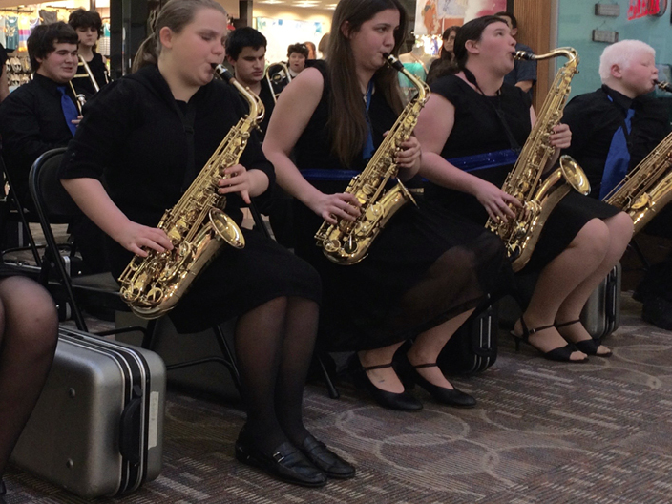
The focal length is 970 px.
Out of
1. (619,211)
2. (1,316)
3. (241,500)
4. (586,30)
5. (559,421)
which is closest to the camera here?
(1,316)

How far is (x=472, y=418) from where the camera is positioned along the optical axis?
127 inches

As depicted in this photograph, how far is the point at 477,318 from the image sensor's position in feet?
11.9

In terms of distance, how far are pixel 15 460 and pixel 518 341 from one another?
2.32m

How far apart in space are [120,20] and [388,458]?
965 centimetres

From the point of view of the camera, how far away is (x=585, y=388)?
360 cm

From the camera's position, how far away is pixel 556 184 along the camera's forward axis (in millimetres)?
3842

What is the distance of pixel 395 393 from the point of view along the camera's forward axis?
130 inches

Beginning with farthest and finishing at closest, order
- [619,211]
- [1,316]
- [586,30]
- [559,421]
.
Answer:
[586,30] > [619,211] > [559,421] > [1,316]

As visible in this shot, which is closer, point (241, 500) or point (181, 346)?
point (241, 500)

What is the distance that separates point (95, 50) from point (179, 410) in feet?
11.3

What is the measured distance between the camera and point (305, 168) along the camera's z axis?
3.33 meters

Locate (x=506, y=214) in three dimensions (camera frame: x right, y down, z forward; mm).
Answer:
(598, -138, 3547)

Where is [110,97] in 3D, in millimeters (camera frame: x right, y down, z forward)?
(-645, -441, 2705)

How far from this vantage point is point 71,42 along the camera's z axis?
4556 millimetres

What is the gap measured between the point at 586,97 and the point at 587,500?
8.46ft

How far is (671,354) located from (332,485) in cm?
206

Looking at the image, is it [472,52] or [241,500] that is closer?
[241,500]

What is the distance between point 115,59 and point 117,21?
47 centimetres

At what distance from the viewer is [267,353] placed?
8.57 feet

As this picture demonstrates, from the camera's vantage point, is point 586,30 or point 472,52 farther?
point 586,30

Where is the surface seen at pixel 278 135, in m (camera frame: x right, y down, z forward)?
(-0.20, -0.40, 3.27)

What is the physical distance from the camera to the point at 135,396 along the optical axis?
2.37 metres
